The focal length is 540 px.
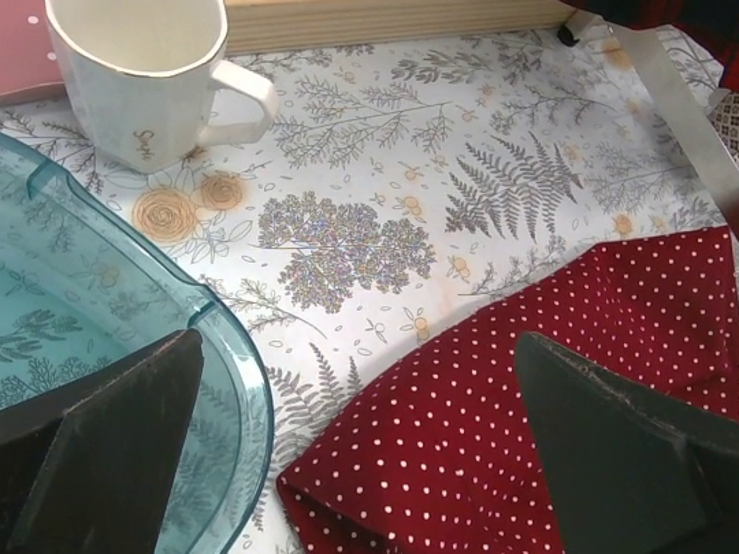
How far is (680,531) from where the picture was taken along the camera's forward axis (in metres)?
0.074

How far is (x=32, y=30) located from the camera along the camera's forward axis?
342 millimetres

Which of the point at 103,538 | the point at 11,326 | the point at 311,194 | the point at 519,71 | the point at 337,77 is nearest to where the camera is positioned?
the point at 103,538

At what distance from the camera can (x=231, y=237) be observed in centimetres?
35.4

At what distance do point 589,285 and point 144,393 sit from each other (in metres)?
0.358

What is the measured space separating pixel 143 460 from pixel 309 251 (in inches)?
10.43

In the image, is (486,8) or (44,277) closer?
(44,277)

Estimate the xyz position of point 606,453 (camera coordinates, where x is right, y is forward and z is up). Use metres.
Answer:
(0.043, 0.096, -0.032)

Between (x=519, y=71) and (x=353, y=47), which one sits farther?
(x=519, y=71)

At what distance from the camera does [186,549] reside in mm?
224

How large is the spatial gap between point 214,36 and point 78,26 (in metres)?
0.068

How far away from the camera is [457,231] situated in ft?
1.375

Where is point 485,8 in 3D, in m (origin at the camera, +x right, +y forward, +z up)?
(0.102, 0.473, 0.237)

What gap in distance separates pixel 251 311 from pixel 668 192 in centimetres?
42.4

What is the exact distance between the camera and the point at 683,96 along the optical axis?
1.517 ft

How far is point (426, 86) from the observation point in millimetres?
459

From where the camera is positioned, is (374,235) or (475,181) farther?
(475,181)

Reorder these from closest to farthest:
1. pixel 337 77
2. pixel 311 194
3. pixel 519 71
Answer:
pixel 311 194 → pixel 337 77 → pixel 519 71

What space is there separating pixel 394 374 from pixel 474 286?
117 mm

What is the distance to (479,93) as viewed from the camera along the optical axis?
0.479m

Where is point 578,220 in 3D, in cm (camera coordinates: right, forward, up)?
(18.2, 46.9, 4.9)

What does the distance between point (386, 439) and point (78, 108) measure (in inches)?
9.70

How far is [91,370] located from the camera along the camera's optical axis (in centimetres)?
29.8
